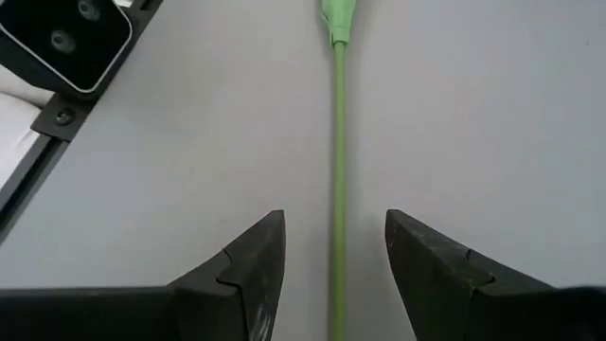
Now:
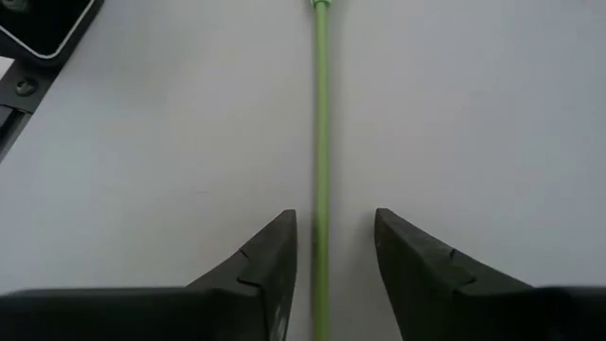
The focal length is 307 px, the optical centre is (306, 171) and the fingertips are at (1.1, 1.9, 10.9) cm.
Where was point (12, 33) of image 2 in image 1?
[58, 70]
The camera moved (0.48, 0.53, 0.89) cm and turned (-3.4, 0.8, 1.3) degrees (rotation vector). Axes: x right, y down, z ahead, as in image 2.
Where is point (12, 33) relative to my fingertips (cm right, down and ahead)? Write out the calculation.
In image 1: (58, 70)
Lens distortion: small
With the camera's turn undone = (58, 70) rotated by (3.4, -0.8, -1.3) degrees = (43, 54)
Shift in x = 43 - 12 = 31 px
Pixels from centre = 43 - 306 = -263 px
Depth = (focal length * move right - pixels from centre * move ahead) / shift = (307 * 0.48 - (-263) * 0.89) / 31 = (147.36 - (-234.07)) / 31 = 381.43 / 31 = 12.3 cm
Right of the camera = (x - centre x) * depth / focal length = (12 - 306) * 12.3 / 307 = -11.8 cm
Down from the camera = (y - centre y) * depth / focal length = (33 - 171) * 12.3 / 307 = -5.5 cm
From the fingertips = (right, down, depth) - fingertips = (-11.8, -5.5, 12.3) - (1.1, 1.9, 10.9) = (-12.9, -7.4, 1.4) cm
Between the fingers? no
